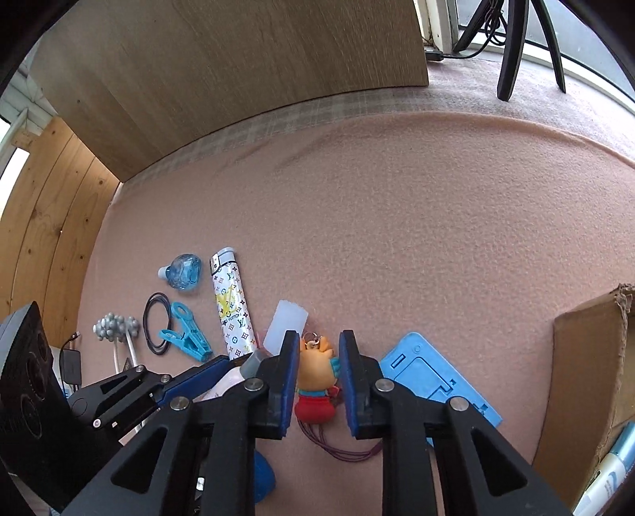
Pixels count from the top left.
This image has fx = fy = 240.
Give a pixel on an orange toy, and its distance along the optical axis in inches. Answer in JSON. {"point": [318, 381], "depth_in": 4.4}
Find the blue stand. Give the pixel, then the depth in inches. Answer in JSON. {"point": [437, 381], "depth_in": 4.0}
